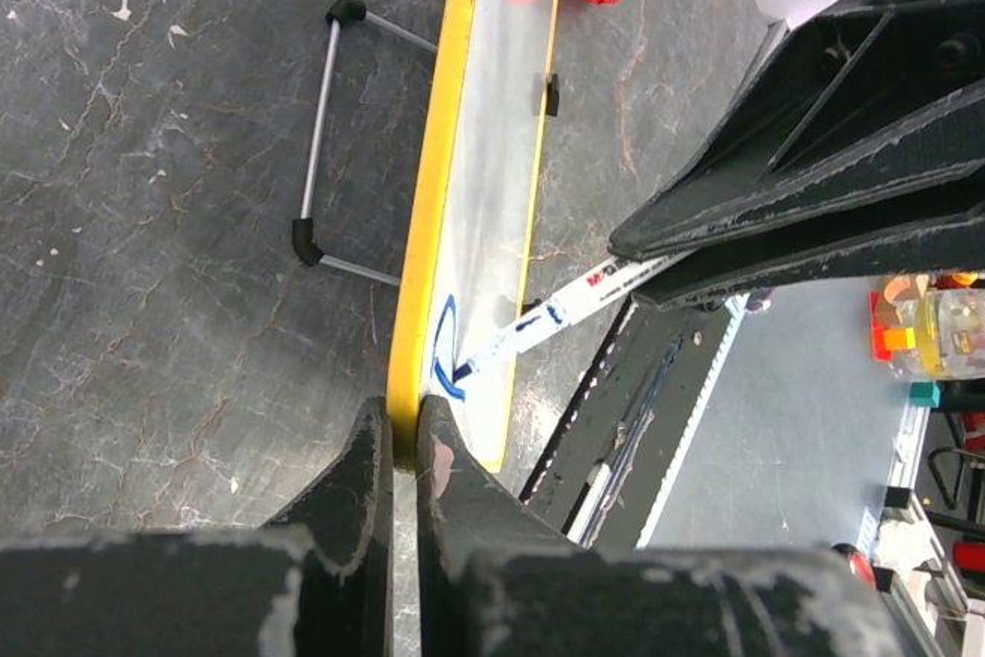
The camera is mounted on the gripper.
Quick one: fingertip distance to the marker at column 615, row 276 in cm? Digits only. 6.7
